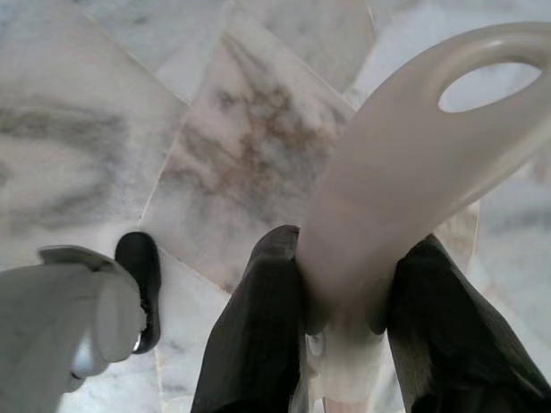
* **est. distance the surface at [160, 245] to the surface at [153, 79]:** 293 millimetres
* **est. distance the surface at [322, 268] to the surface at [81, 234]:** 648 millimetres
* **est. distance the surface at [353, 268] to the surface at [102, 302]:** 267 millimetres
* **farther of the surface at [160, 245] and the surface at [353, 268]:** the surface at [160, 245]
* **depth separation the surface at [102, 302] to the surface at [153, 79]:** 356 millimetres
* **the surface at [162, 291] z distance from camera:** 640 millimetres
